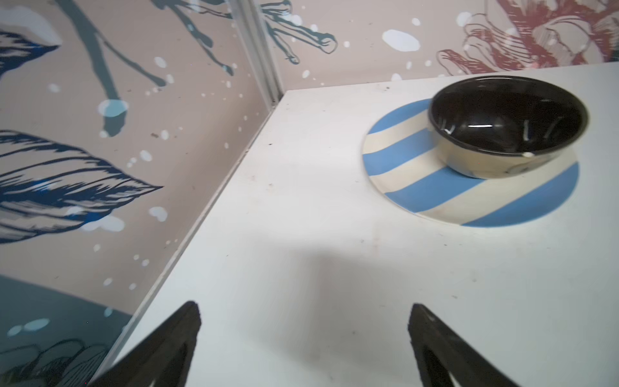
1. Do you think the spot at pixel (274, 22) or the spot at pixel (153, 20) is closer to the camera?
The spot at pixel (153, 20), by the look of it.
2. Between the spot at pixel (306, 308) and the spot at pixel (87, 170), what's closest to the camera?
The spot at pixel (306, 308) sits closer.
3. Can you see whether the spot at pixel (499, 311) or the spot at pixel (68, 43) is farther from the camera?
The spot at pixel (68, 43) is further away.
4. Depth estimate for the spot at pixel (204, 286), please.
It's about 231 millimeters away.
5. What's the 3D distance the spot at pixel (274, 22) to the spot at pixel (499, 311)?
I'd say 493 millimeters.
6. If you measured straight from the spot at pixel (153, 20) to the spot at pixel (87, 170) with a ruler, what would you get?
I'd say 191 millimeters.
